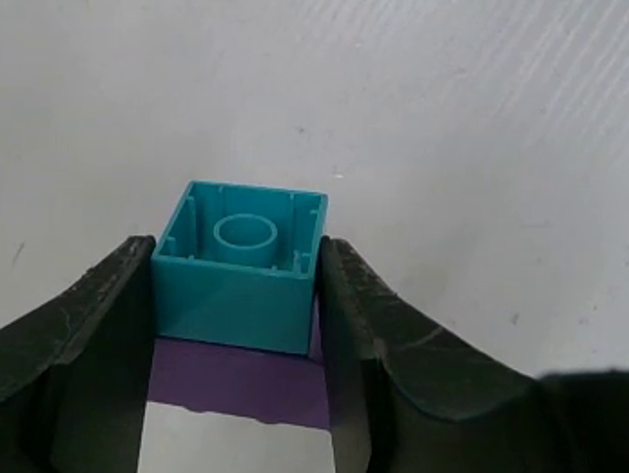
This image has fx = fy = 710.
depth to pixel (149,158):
0.243 meters
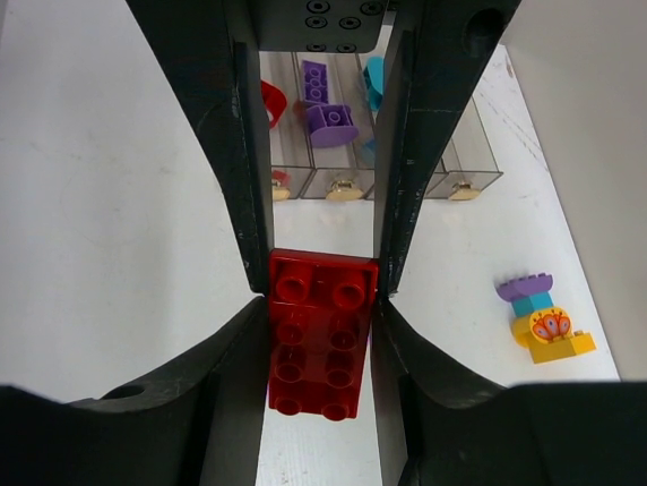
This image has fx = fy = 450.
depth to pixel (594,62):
0.588 meters
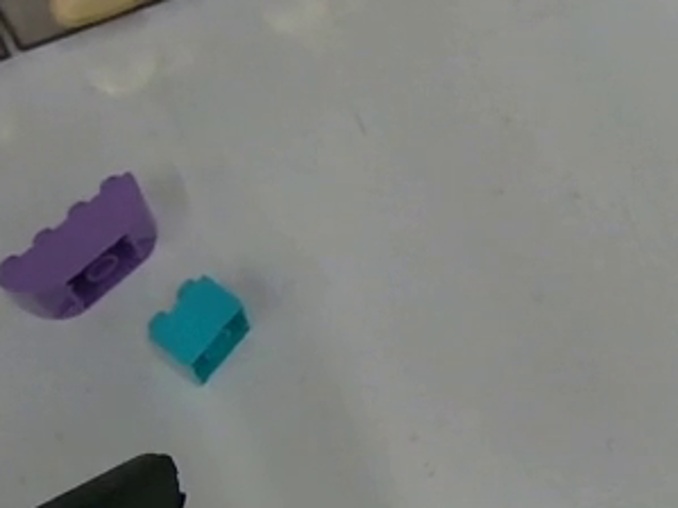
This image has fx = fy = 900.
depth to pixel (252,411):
0.355 meters
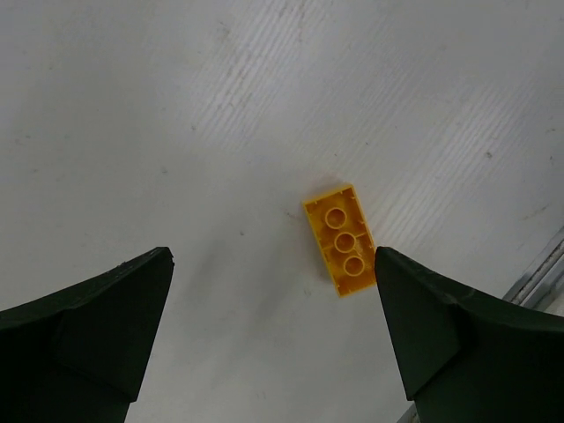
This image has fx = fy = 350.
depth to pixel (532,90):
0.218 meters
